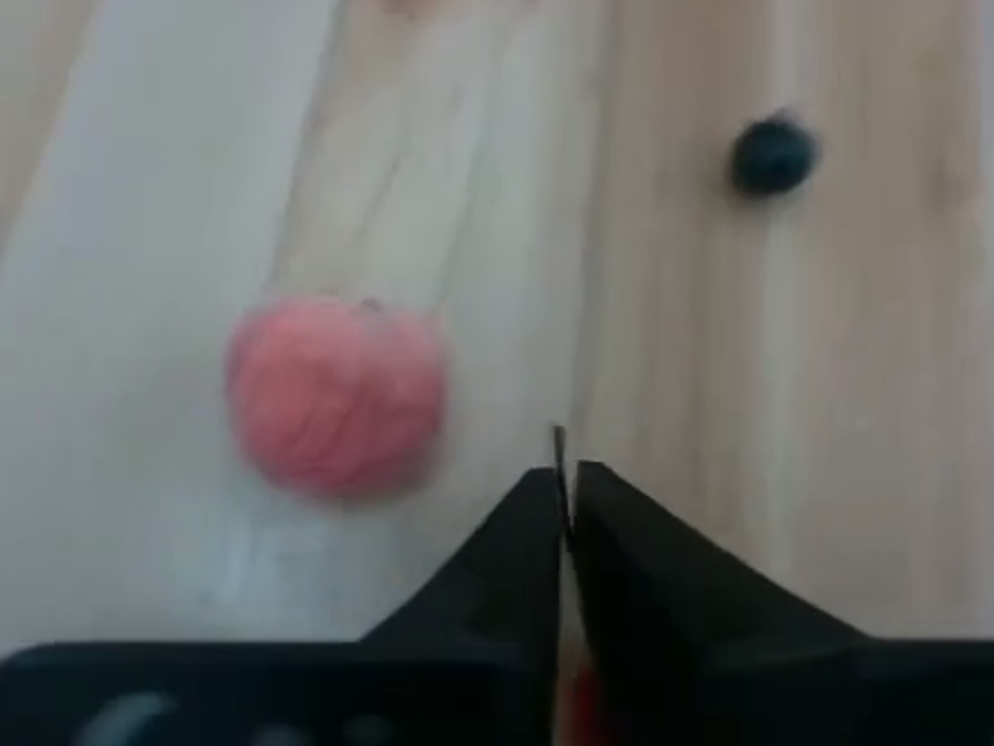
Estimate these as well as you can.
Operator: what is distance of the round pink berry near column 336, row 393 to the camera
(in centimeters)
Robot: about 9.6 centimeters
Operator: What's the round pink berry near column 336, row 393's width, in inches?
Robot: about 1.2 inches
